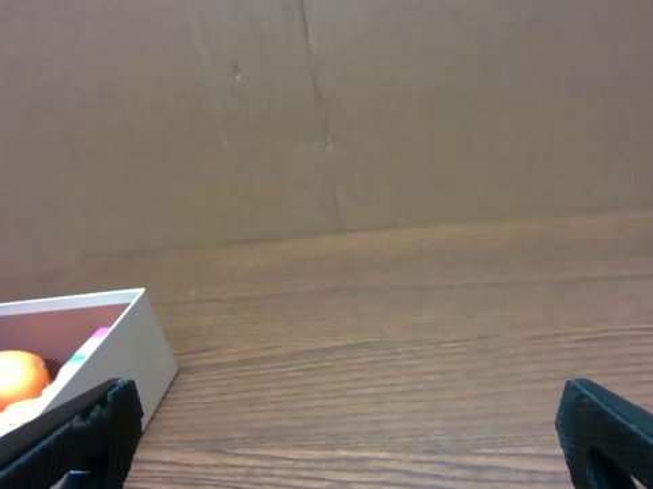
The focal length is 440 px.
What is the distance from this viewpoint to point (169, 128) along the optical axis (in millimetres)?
616

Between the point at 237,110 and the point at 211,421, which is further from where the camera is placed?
the point at 237,110

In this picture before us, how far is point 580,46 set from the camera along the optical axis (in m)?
0.490

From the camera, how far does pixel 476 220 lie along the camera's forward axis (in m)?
0.602

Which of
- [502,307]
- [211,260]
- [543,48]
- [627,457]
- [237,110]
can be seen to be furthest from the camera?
[211,260]

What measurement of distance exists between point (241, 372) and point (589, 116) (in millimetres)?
497

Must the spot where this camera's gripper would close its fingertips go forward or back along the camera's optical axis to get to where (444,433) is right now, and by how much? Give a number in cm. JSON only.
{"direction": "forward", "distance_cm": 21.0}

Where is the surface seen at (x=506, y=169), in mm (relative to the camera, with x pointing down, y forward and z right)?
(-98, 566, 236)

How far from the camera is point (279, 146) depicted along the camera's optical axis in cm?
60.2

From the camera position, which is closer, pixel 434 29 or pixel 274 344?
pixel 274 344

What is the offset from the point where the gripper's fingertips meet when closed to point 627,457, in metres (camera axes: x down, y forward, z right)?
(0.001, -0.024, 0.047)

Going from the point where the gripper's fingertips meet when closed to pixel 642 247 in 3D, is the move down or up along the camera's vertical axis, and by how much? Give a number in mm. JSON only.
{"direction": "up", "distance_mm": 31}

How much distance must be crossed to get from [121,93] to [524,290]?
22.20 inches

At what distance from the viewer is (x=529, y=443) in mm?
285

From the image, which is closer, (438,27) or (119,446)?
(119,446)

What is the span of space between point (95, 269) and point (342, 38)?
49.1 centimetres

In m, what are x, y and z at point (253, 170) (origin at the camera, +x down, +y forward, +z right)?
(-0.104, 0.625, -0.102)

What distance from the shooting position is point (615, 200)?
0.561 m

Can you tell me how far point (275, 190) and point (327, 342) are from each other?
0.928 ft

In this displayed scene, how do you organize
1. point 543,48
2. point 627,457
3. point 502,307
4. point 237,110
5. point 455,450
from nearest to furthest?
point 627,457, point 455,450, point 502,307, point 543,48, point 237,110

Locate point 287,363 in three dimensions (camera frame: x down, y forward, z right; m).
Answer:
(0.108, 0.404, -0.035)

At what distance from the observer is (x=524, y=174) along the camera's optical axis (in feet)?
1.855

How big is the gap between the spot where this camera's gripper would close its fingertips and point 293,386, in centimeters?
29.4

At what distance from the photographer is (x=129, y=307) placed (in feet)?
1.174

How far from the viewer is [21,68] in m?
0.611

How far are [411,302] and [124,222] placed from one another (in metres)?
0.480

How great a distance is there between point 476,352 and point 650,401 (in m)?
0.124
